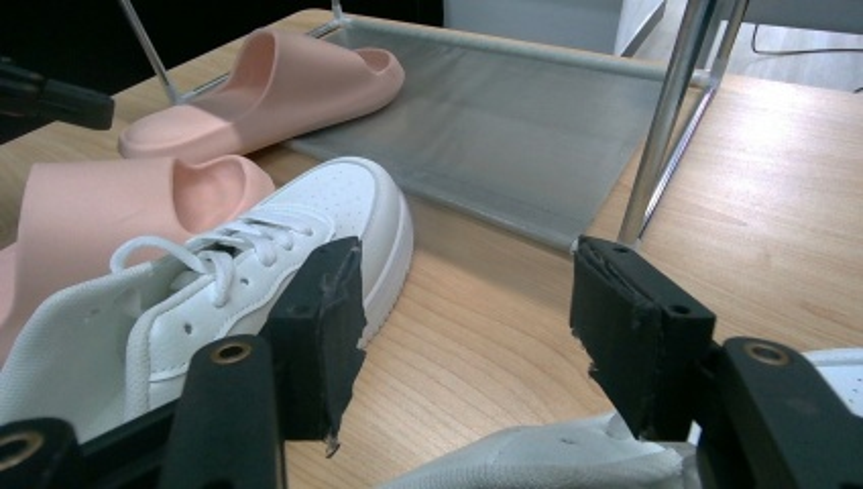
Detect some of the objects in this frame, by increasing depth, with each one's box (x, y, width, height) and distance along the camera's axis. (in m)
- white sneaker: [0, 157, 413, 283], 0.174 m
- metal shoe rack: [120, 0, 629, 249], 0.191 m
- pink slide sandal: [0, 155, 275, 208], 0.242 m
- pink slide sandal: [118, 29, 287, 134], 0.373 m

